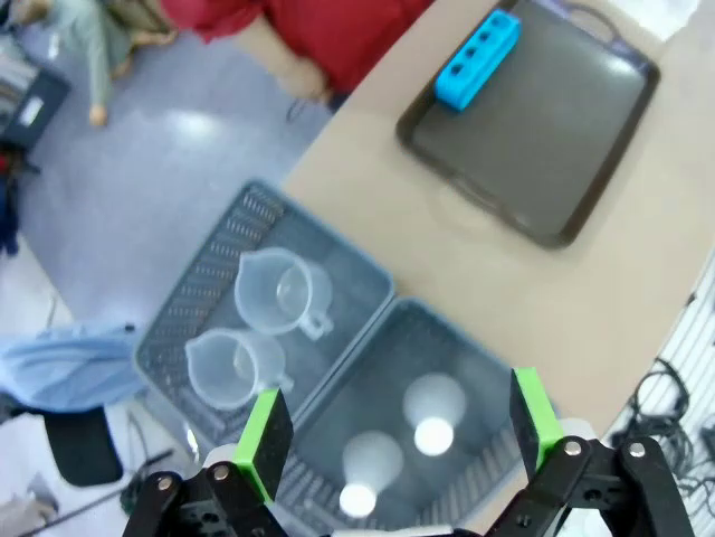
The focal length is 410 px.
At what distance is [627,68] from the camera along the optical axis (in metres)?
0.498

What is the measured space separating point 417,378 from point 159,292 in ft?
4.835

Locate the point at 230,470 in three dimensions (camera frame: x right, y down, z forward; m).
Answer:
(-0.035, 0.052, 0.095)

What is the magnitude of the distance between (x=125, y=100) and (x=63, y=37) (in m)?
0.530

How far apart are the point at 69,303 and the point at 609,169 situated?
2.280 meters

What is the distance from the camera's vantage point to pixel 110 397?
1259mm

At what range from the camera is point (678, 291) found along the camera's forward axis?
470 mm

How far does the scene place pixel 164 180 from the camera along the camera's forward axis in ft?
5.486

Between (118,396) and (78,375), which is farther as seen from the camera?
(118,396)

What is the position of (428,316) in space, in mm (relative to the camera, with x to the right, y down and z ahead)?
(89, 55, 530)

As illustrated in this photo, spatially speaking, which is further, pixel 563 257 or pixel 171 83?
pixel 171 83

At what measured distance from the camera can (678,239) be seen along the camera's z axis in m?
0.474

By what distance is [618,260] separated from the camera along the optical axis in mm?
493

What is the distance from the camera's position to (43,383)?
0.971m

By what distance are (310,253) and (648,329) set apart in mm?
504

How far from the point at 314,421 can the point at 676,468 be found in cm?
66.1

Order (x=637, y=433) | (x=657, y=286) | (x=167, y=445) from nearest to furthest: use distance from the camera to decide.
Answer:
(x=657, y=286) → (x=637, y=433) → (x=167, y=445)

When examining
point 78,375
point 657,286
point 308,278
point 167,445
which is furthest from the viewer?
point 167,445

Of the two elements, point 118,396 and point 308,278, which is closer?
point 308,278

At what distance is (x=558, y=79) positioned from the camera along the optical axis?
1.700 ft

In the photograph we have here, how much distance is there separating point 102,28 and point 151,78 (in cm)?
40.9

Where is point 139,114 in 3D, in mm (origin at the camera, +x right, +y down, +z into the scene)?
(-1132, -815, 1745)

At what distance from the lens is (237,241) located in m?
0.522
